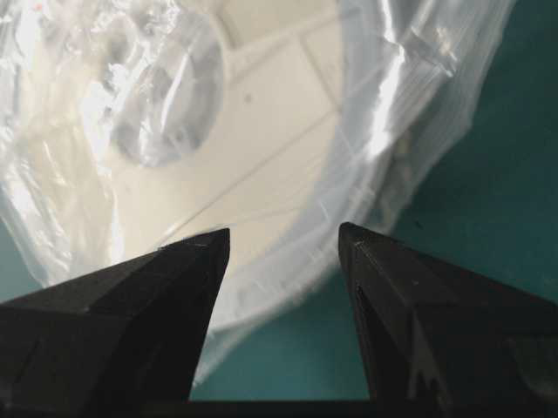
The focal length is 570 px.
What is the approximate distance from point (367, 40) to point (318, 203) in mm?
51

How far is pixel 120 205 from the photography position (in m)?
0.22

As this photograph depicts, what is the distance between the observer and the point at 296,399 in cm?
19.0

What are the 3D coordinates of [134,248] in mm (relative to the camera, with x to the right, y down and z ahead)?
(-54, 12, 219)

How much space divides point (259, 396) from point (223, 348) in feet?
0.07

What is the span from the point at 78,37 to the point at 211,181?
87 mm

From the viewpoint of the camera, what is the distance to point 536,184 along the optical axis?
15.5cm

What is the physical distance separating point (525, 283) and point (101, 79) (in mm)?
169

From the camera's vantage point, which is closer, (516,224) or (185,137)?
(516,224)

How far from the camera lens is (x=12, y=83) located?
250 mm

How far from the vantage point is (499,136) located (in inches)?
6.28

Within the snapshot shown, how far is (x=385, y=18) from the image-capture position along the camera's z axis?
0.544 feet

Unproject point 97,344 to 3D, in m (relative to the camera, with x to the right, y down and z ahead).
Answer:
(-0.026, 0.019, 0.083)

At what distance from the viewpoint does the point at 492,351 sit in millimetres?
76

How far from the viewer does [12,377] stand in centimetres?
8.1

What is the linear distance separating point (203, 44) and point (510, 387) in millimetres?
158

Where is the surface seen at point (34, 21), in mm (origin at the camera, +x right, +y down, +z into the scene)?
(-103, -83, 242)

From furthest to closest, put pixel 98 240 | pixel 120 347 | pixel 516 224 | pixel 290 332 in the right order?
pixel 98 240 > pixel 290 332 > pixel 516 224 > pixel 120 347

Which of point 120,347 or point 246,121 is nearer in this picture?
point 120,347

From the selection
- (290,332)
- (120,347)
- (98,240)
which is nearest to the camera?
(120,347)

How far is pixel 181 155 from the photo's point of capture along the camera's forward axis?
0.21 metres

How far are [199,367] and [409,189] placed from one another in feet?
0.33

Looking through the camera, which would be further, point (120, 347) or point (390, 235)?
point (390, 235)
